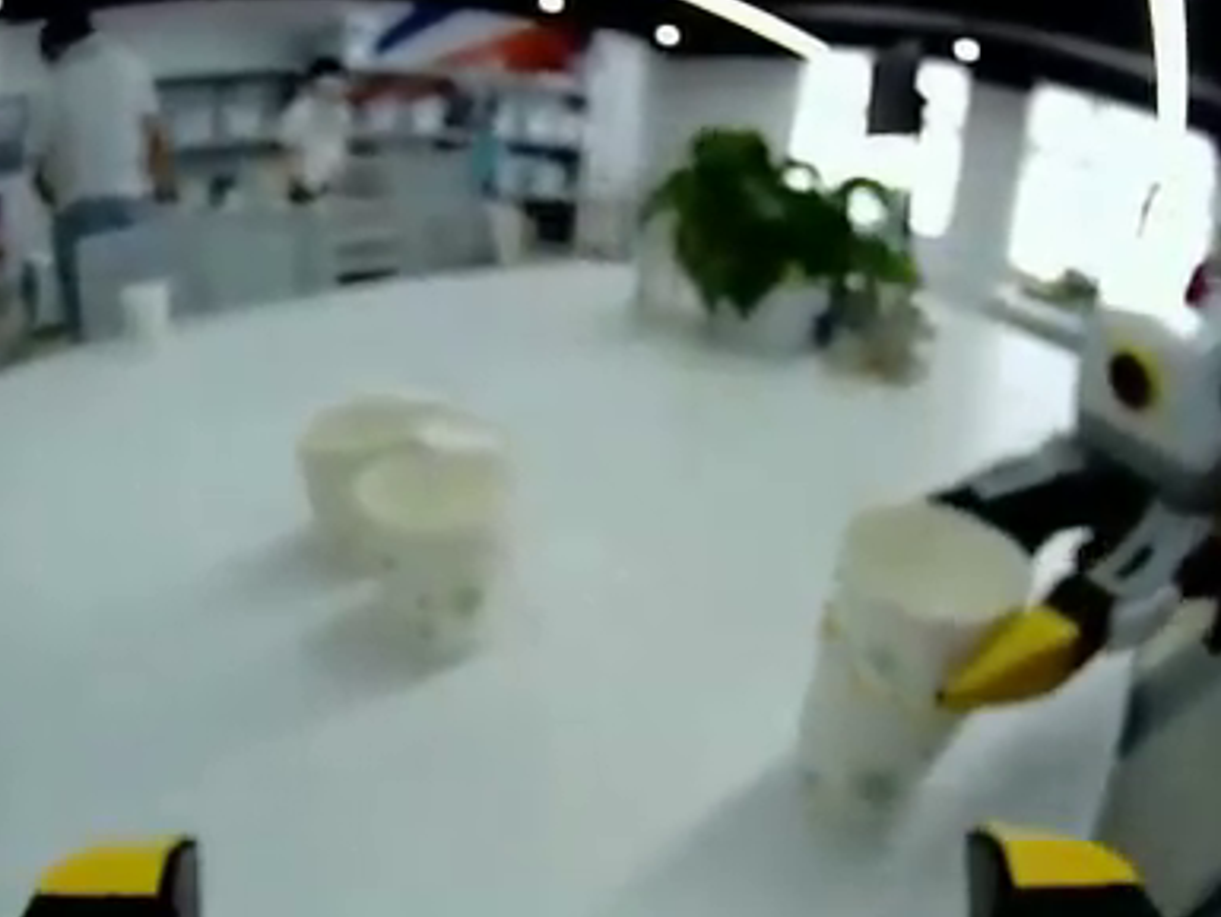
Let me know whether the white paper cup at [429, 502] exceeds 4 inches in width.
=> No.
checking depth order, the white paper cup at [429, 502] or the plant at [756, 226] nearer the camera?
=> white paper cup
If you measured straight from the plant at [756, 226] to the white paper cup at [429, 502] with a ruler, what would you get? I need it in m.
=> 0.65
